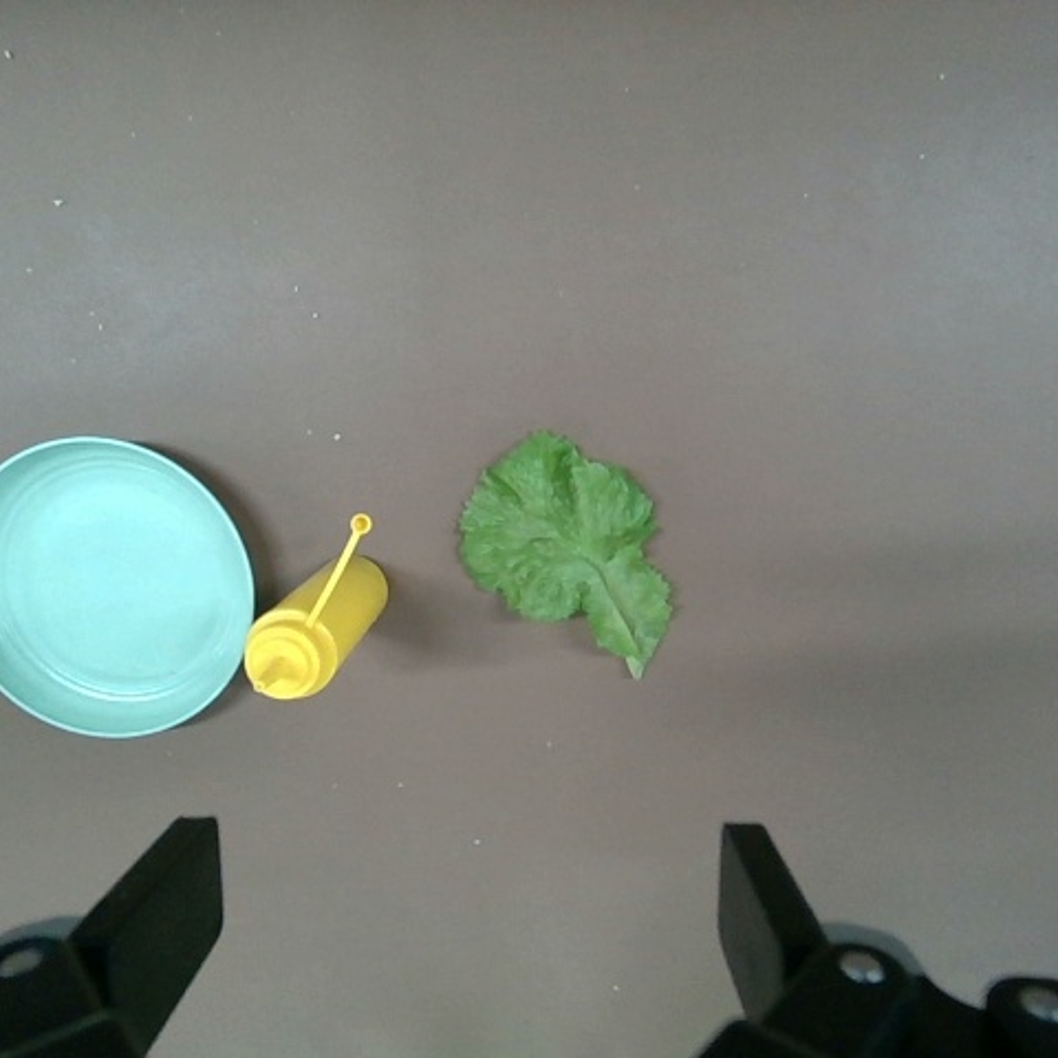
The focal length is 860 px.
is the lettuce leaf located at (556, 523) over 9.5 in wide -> no
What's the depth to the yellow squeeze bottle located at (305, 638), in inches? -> Looks like 16.3 in.
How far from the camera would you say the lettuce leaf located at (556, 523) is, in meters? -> 0.543 m.
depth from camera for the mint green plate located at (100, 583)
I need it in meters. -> Depth: 0.563 m.
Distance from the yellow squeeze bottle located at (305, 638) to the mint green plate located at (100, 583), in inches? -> It's about 9.2 in.
